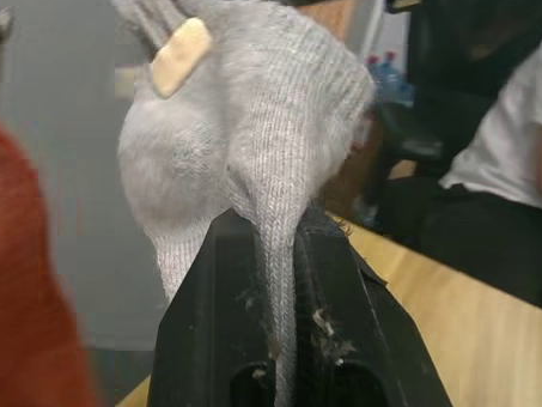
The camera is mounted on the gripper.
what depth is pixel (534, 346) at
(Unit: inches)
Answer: 16.8
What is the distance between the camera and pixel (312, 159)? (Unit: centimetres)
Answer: 8.9
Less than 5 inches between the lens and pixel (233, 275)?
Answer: yep
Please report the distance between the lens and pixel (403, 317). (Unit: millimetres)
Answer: 69
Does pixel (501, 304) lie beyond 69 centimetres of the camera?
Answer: nope
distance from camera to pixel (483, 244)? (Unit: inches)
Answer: 35.6
